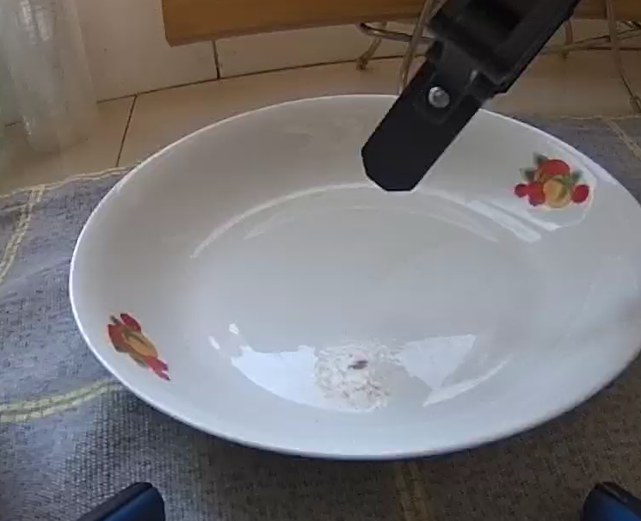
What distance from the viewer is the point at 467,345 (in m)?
0.189

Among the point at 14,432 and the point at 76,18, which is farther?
the point at 76,18

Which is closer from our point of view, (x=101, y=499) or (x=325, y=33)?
(x=101, y=499)

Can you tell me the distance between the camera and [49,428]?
0.176 meters

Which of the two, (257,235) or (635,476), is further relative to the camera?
(257,235)

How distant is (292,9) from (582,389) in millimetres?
244

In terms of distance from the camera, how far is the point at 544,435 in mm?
162

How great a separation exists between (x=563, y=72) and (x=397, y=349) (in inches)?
11.13

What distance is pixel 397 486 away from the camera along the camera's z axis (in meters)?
0.155

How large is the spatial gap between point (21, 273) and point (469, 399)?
0.187 m

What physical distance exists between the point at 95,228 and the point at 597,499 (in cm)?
17.1

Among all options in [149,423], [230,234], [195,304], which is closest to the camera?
[149,423]

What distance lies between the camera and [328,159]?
26.1 centimetres

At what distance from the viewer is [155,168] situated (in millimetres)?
237

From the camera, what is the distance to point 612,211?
0.667ft

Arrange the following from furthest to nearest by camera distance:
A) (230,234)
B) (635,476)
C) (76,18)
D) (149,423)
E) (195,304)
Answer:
1. (76,18)
2. (230,234)
3. (195,304)
4. (149,423)
5. (635,476)

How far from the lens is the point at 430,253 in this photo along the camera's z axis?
23.0 centimetres

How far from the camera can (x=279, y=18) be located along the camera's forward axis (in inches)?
12.13

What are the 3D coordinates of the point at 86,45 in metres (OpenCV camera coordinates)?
(-0.154, -0.143, 0.385)

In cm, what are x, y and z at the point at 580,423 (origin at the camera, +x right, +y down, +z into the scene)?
(7.2, 4.5, 16.5)

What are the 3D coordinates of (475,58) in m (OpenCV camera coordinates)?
(0.031, -0.042, 0.124)

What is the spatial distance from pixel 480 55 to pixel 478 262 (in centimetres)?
11.0

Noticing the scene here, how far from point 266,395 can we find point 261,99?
245mm
